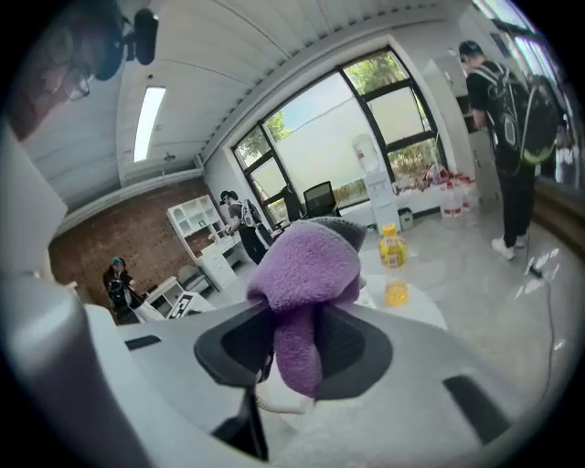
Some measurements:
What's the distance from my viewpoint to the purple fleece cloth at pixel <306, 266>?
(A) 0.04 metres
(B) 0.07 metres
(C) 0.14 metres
(B)
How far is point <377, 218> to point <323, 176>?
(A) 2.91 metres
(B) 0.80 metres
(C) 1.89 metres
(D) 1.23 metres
(D)
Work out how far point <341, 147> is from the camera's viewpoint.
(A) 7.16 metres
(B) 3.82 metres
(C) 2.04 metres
(C)
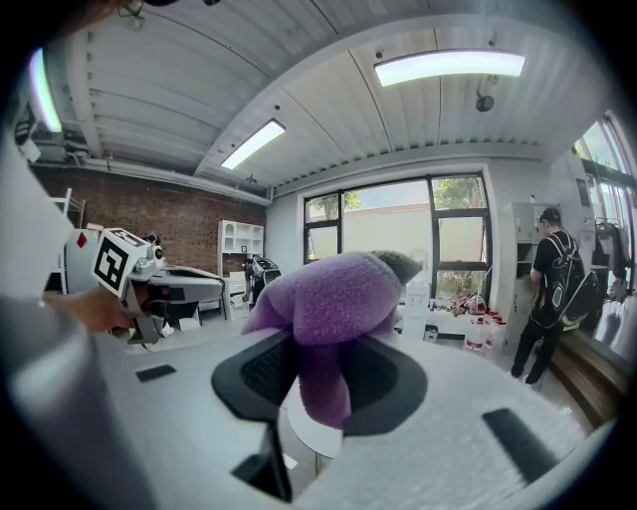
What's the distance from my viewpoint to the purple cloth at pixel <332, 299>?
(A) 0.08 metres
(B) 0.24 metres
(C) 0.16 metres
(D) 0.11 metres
(A)
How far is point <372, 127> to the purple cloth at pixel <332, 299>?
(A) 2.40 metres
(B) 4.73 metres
(A)
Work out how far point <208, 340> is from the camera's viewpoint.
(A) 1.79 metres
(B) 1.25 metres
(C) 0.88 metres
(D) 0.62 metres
(A)
